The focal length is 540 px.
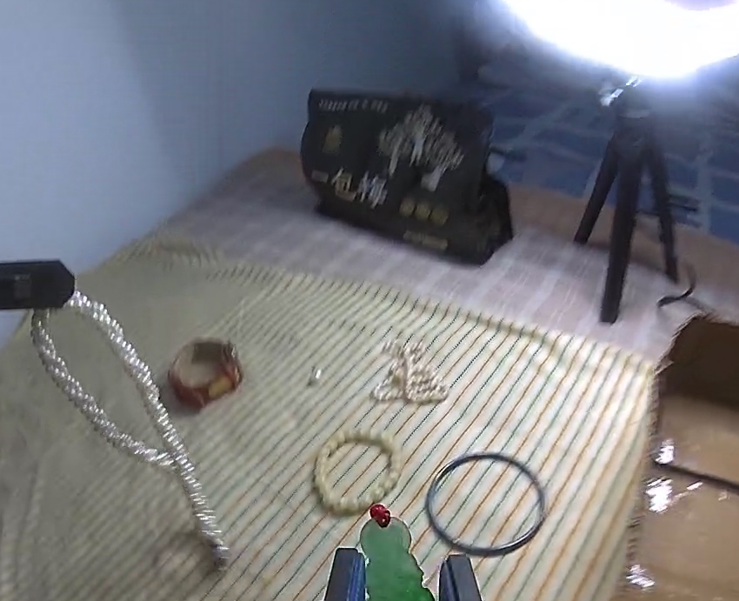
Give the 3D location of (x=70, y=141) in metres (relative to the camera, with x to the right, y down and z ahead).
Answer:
(-0.343, -0.204, 0.537)

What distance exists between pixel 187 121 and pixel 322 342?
428 millimetres

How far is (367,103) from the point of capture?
1.710 ft

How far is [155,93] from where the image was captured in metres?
0.614

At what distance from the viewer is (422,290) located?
46.9 centimetres

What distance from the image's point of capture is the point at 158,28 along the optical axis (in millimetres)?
582

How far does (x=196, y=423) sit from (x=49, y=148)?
1.286ft

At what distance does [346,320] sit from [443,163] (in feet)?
0.561

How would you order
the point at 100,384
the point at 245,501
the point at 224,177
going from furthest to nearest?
the point at 224,177
the point at 100,384
the point at 245,501

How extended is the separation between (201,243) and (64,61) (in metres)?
0.286

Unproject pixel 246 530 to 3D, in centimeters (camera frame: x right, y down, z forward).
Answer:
(-7.5, 13.4, 29.0)

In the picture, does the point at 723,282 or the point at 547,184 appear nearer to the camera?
the point at 723,282

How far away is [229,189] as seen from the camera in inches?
28.44

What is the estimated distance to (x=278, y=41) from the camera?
2.463 feet

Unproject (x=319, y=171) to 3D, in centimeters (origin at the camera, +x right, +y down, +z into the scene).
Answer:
(-5.6, -14.6, 58.6)

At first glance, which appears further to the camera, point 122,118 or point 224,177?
point 224,177

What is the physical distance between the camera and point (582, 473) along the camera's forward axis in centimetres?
29.2

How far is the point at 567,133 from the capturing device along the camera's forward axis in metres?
0.847

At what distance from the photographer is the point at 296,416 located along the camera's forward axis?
1.191 ft

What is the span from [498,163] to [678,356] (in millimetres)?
474

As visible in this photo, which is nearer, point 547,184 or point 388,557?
point 388,557

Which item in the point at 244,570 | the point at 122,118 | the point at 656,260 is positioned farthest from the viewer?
the point at 122,118

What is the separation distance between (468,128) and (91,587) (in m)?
0.457
